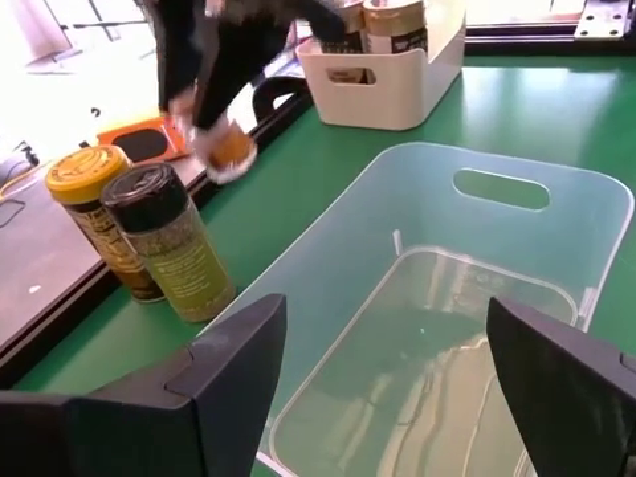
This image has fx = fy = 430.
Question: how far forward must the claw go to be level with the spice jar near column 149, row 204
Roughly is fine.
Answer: Approximately 0.13 metres

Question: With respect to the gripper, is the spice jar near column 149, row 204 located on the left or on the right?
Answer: Left

